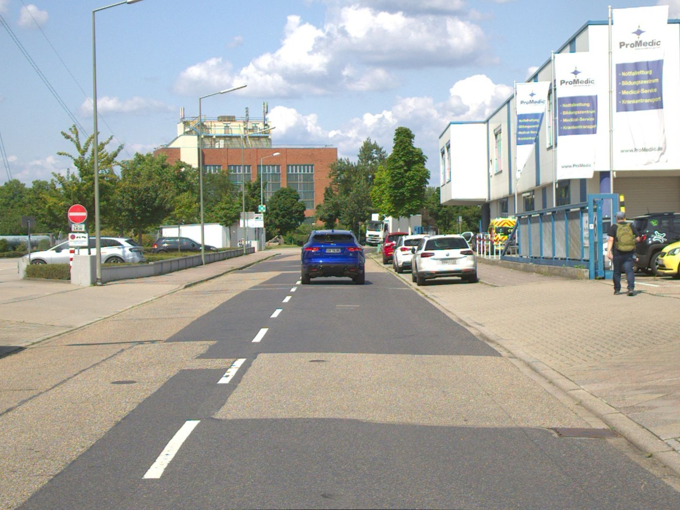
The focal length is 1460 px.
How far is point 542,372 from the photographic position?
57.3 ft

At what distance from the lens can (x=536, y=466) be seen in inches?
408

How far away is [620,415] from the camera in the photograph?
42.7 feet

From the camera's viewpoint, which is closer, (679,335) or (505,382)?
(505,382)

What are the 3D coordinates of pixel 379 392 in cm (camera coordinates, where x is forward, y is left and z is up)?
(1482, -40, -139)

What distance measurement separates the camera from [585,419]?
43.2 ft

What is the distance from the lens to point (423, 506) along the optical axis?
8.62 metres

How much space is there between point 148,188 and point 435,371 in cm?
4821

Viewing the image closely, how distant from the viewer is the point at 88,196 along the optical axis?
51623 mm

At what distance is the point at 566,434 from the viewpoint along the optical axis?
12.2 metres

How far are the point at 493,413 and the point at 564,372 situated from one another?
3.75 metres

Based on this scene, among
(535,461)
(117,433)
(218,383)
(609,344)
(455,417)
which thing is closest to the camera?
(535,461)

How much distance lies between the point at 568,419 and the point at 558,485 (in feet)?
12.0

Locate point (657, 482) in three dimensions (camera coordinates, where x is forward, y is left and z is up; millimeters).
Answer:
(9927, -2161, -1540)

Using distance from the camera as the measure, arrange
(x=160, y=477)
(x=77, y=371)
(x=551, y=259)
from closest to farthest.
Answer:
(x=160, y=477) → (x=77, y=371) → (x=551, y=259)

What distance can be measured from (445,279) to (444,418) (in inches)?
1212

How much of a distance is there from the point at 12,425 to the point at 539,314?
51.4 feet

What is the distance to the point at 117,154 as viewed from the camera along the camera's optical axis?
174 feet

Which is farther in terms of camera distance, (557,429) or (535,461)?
(557,429)

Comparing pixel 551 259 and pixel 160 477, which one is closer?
pixel 160 477

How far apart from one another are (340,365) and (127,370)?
8.52ft

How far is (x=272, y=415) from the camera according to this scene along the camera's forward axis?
12903mm

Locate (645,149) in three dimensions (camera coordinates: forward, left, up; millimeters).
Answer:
(37392, -7854, 2691)
